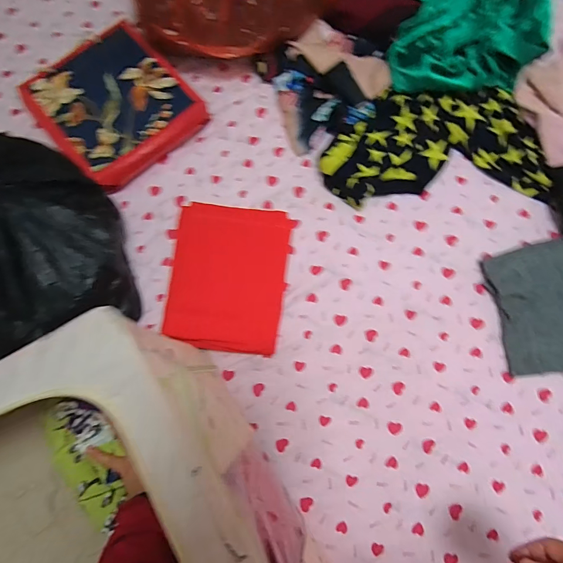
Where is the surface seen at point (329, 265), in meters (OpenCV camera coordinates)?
(0.086, -0.028, 0.650)

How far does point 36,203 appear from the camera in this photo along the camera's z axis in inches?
20.98

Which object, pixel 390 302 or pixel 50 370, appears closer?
pixel 50 370

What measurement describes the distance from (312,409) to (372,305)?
206 mm

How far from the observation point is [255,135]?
2.331ft

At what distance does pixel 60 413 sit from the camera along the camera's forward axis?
0.486m

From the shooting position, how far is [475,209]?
0.673m

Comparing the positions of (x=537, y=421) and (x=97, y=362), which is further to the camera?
(x=537, y=421)

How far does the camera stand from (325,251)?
2.148ft

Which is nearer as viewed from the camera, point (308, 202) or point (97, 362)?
point (97, 362)

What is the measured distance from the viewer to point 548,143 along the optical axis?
0.675 m

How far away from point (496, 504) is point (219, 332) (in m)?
0.513

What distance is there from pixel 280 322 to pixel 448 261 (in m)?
0.324

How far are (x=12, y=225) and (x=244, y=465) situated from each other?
1.458 feet

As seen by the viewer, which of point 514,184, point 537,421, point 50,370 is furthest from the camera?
point 514,184

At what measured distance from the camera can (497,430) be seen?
0.588m

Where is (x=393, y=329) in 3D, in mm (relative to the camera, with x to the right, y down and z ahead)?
(197, 85, 633)

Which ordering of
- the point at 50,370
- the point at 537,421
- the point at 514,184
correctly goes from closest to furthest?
the point at 50,370 → the point at 537,421 → the point at 514,184

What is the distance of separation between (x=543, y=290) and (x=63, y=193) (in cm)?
80.2

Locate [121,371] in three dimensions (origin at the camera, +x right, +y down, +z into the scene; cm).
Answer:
(-13.9, 7.8, 31.3)

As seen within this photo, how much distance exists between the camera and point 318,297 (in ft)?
2.097

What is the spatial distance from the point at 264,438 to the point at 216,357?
155mm

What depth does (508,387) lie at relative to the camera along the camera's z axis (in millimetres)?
604
